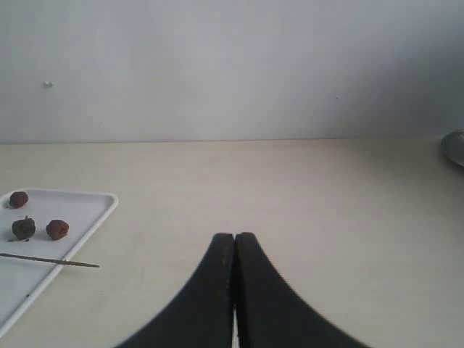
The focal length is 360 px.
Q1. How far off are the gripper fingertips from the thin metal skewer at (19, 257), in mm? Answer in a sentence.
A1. From the end effector fingertips to the thin metal skewer at (19, 257) it is 410mm.

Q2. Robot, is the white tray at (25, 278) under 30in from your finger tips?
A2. Yes.

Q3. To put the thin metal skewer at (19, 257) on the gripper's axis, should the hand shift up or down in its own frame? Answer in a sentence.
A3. To aim directly at the thin metal skewer at (19, 257), the end effector must shift, in its own frame, down.

